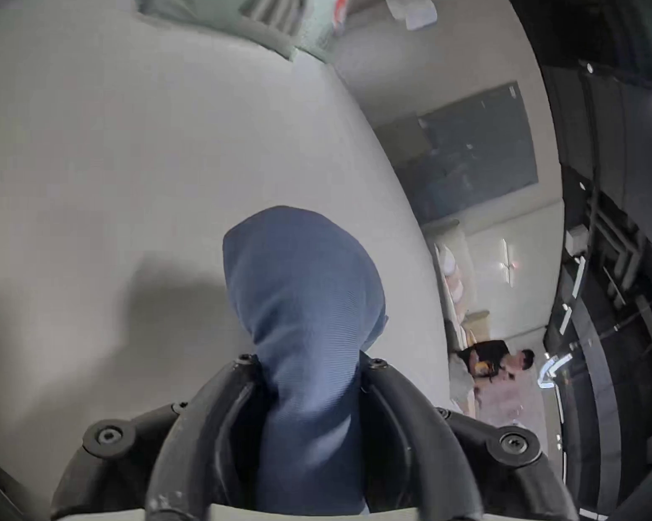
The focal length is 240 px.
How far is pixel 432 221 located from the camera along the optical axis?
3.176 m

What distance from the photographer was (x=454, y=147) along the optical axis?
241.7cm

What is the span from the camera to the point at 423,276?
1030mm

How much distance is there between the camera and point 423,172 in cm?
273.6

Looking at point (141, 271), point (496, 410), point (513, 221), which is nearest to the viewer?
point (141, 271)

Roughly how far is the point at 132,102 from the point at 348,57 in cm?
273.3

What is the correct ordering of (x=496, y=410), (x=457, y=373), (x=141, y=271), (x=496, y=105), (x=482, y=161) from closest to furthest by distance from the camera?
(x=141, y=271) < (x=457, y=373) < (x=496, y=105) < (x=482, y=161) < (x=496, y=410)

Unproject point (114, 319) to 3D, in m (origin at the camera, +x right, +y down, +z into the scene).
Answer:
(-0.115, 0.034, 0.094)

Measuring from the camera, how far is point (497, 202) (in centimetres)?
272.9

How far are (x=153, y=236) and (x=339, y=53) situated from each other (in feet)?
9.223

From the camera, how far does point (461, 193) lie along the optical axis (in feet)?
9.139

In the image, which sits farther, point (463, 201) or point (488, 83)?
point (463, 201)

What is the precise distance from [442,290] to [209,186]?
273.2 centimetres

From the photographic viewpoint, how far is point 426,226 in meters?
3.255

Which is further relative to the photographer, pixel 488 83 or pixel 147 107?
pixel 488 83

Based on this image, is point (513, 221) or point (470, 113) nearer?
point (470, 113)

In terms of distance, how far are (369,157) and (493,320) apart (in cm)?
519.6

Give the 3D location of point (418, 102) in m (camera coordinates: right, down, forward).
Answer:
(1.058, -1.760, 2.153)

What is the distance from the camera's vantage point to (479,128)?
216.8 centimetres

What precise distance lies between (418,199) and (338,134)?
2.777 m

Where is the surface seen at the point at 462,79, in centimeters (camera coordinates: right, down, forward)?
(153.8, -198.3, 183.9)

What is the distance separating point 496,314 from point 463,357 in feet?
11.173

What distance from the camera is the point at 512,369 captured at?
138.5cm
